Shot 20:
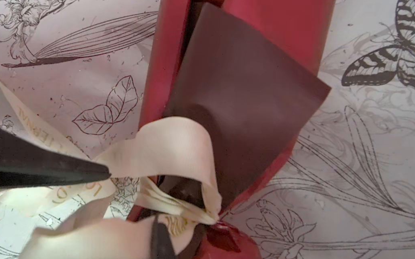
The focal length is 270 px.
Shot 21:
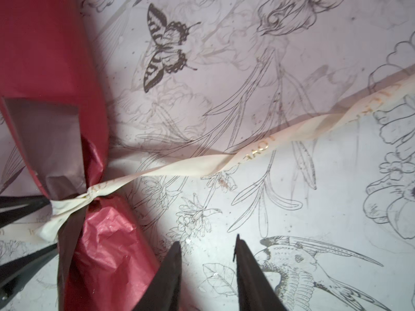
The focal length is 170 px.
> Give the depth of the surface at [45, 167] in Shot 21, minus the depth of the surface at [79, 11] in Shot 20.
-87 millimetres
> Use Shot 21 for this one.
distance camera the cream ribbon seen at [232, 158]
~189 millimetres
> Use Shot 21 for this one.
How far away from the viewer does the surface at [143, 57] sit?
~203 millimetres
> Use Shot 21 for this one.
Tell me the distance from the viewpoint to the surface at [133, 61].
~206 millimetres
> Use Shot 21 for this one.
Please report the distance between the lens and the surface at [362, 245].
~168 millimetres
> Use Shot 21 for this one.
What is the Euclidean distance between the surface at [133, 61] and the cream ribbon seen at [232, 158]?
~159 millimetres
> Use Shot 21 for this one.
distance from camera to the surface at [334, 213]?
~171 millimetres
